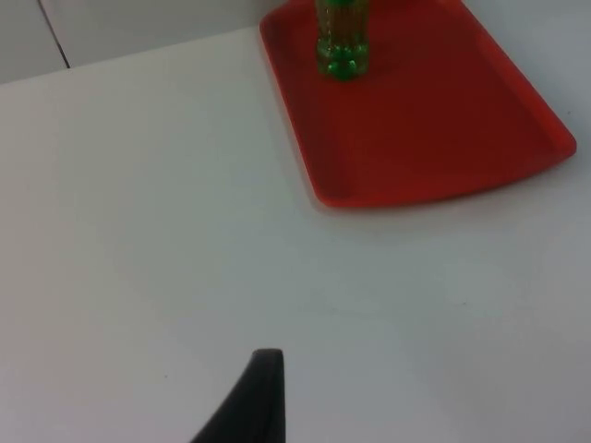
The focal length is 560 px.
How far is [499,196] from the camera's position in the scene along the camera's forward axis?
20.74 inches

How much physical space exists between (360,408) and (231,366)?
10.2 cm

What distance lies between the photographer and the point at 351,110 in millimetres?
618

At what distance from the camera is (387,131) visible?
1.941ft

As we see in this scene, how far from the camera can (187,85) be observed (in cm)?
67.2

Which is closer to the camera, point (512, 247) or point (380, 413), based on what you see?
point (380, 413)

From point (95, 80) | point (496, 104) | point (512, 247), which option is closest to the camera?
point (512, 247)

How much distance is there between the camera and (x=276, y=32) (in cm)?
71.8

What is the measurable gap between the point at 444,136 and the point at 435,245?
0.14 m

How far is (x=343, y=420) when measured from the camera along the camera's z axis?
402 mm

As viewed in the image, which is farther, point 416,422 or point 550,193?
point 550,193

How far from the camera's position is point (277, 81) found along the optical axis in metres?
0.65

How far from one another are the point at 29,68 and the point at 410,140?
468mm

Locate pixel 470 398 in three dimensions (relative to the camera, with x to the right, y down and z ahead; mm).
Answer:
(122, 119, 406)

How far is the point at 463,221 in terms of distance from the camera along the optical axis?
511mm

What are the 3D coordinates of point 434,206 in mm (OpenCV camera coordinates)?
(125, -23, 525)

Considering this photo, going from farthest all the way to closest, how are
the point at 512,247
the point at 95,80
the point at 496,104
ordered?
the point at 95,80
the point at 496,104
the point at 512,247

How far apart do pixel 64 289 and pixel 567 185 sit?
18.17 inches

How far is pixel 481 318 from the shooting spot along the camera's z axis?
44.6cm

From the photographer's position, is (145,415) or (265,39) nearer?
(145,415)

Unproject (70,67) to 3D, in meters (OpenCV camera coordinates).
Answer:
(-0.284, -0.204, 0.710)

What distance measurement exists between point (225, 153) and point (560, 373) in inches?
14.50

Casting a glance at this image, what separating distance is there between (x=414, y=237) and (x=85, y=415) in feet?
0.99
